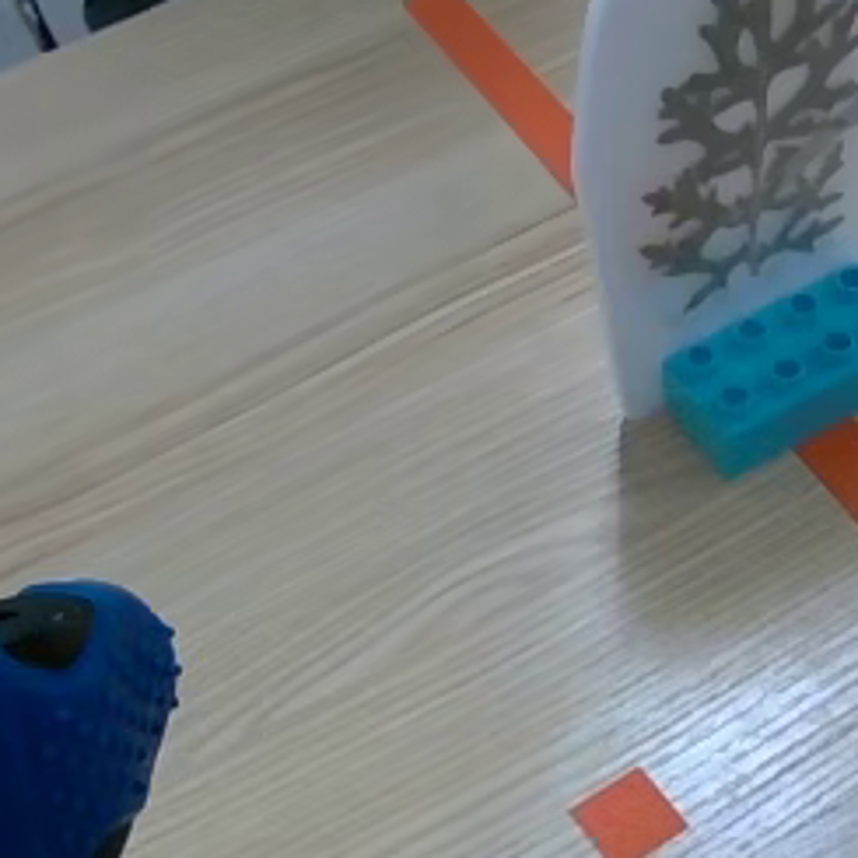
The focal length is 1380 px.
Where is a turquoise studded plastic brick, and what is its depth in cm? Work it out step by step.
Pixel: (821, 355)
Endpoints: (767, 310), (825, 426)
Apparent span = √((825 - 767)² + (426 - 310)²) = 130 px
True span ≈ 3.5 cm
Distance = focal length · true span / apparent span = 1380 · 3.5 / 130 = 37.2 cm
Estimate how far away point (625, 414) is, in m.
0.39
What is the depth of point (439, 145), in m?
0.46
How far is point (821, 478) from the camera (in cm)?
36.8
